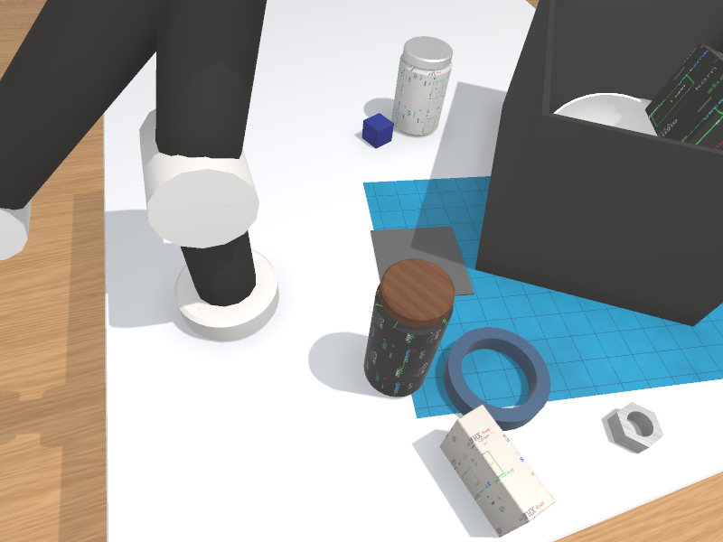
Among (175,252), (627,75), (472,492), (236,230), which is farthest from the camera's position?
(627,75)

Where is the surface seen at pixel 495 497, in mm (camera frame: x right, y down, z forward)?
(108, 183, 378)

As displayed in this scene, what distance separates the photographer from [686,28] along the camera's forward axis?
0.647 meters

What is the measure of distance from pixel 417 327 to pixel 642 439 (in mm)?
261

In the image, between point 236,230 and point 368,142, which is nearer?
point 236,230

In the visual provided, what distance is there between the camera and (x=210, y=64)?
0.287m

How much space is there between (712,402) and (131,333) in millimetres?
616

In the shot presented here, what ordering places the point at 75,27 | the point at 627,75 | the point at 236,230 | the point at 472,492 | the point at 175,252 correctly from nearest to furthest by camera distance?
the point at 75,27, the point at 236,230, the point at 472,492, the point at 175,252, the point at 627,75

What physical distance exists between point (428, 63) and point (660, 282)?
1.310 feet

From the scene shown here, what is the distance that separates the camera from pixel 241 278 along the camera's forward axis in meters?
0.463

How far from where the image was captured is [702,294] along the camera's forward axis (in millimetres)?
510

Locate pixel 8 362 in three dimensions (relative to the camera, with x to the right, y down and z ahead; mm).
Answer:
(-1008, 262, 1339)

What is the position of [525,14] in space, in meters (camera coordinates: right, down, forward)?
(0.364, -0.570, 1.040)

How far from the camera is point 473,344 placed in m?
0.492

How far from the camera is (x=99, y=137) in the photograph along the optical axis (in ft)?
6.442

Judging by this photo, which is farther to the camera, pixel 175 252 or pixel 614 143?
pixel 175 252

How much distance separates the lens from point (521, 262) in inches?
21.59

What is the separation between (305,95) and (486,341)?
51.9 cm

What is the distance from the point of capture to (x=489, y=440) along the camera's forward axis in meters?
0.378

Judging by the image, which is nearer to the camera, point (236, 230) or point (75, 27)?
point (75, 27)

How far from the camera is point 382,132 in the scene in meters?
0.696

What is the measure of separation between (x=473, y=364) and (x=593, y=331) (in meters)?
0.154

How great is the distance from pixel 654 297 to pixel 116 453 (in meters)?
0.580
